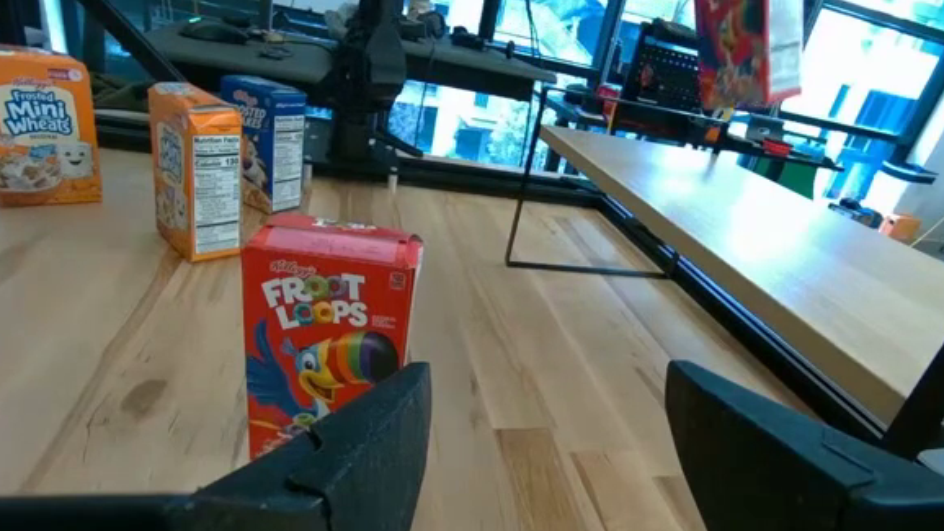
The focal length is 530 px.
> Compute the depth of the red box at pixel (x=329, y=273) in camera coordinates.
22.7 cm.
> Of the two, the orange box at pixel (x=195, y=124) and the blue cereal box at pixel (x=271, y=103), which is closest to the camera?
The orange box.
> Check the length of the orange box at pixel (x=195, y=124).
13.5 cm.
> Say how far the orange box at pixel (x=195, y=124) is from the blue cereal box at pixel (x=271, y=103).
13.1 cm.
